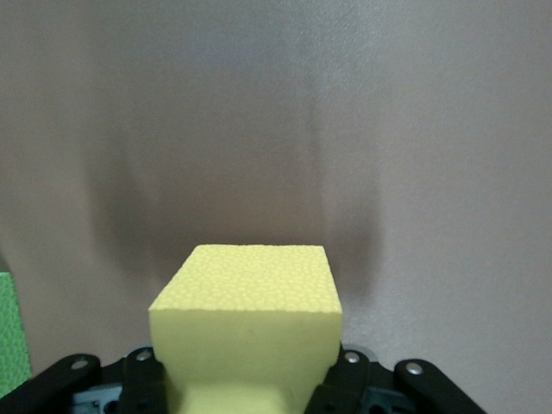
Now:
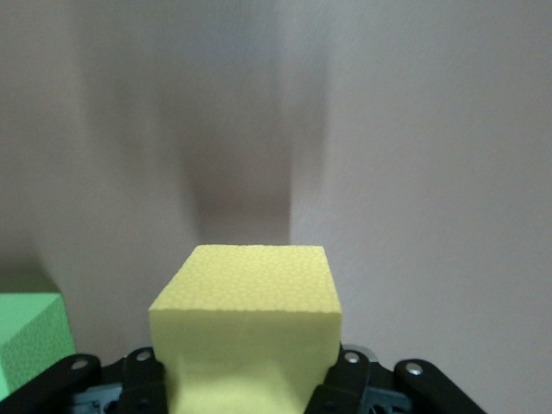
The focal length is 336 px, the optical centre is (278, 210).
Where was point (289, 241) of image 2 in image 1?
[306, 171]
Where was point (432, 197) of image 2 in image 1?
[515, 82]
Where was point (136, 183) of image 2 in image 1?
[99, 107]
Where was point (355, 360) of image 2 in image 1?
on the gripper
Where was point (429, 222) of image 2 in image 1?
[517, 122]
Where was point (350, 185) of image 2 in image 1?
[386, 77]
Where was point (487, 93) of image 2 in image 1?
out of view
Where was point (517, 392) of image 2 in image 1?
out of view
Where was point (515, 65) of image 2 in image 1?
out of view
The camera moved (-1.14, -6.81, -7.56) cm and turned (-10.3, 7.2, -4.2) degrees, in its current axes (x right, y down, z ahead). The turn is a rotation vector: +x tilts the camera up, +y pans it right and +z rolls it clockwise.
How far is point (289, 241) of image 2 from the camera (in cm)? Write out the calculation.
Match in image 1: (306, 171)
Lens distortion: small
Without the rotation = (306, 171) rotated by (10.3, -7.2, 4.2) degrees = (269, 109)
Shift in y = 109 - 241 = -132 px
Pixels from centre = 109 - 210 = -101 px
Depth = (focal length · move down - pixels from centre · move ahead) / shift = (336 · (-6.81) - (-101) · (-7.56)) / (-132) = (-2288.16 - 763.56) / (-132) = -3051.72 / (-132) = 23.1 cm
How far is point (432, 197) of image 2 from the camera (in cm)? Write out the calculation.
Match in image 1: (515, 82)
Lens distortion: small
Without the rotation = (515, 82) rotated by (10.3, -7.2, 4.2) degrees = (483, 38)
Shift in y = 38 - 197 = -159 px
Pixels from centre = 38 - 210 = -172 px
Depth = (focal length · move down - pixels from centre · move ahead) / shift = (336 · (-6.81) - (-172) · (-7.56)) / (-159) = (-2288.16 - 1300.32) / (-159) = -3588.48 / (-159) = 22.6 cm
